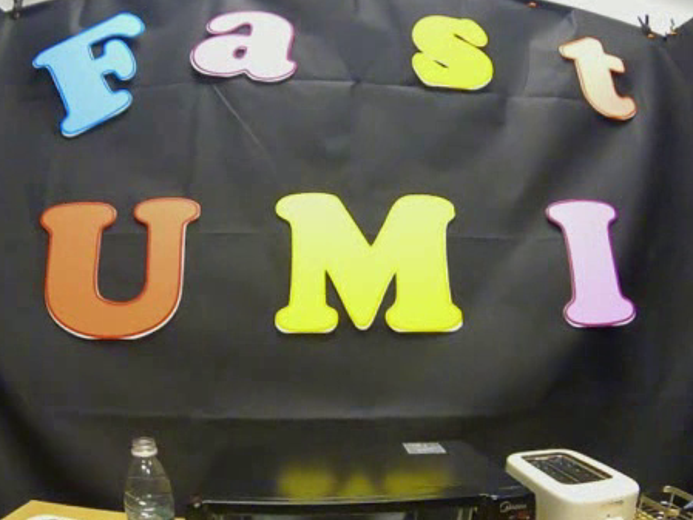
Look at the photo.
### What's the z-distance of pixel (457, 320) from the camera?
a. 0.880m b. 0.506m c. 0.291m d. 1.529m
a

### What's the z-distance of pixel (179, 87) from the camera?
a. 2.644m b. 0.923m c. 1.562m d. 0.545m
b

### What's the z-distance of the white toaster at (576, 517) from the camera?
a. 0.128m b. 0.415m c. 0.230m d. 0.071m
b

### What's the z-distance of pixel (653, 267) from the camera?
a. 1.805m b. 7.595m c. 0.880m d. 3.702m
c

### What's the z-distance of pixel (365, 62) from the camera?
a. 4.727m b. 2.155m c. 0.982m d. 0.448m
c

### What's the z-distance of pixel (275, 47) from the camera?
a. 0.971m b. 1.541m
a

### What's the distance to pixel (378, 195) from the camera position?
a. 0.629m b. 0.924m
b

